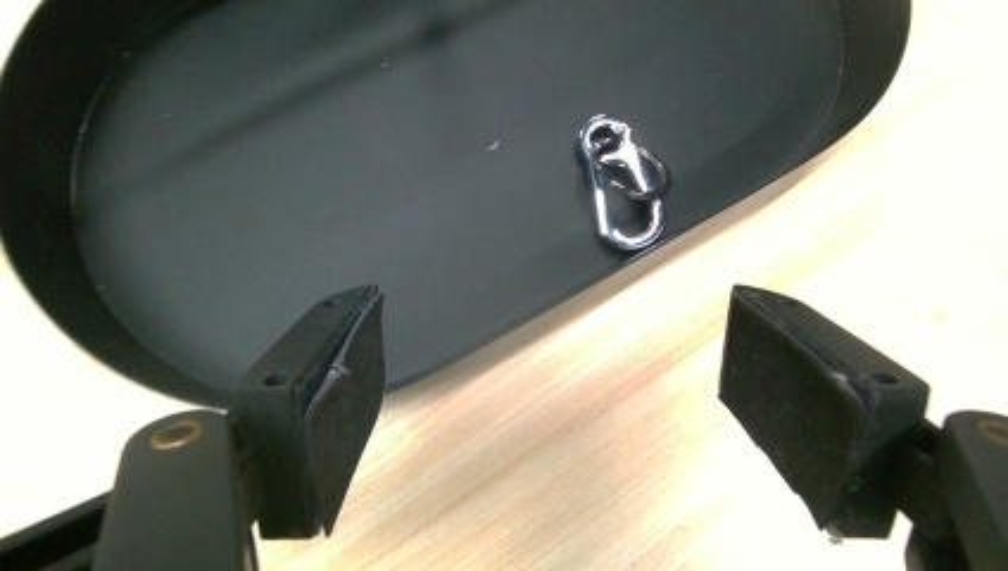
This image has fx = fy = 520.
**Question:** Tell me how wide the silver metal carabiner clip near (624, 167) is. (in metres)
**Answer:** I'd estimate 0.029 metres.

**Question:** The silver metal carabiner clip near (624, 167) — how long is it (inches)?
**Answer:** Approximately 1.9 inches.

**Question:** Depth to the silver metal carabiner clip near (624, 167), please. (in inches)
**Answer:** About 7.2 inches from the camera.

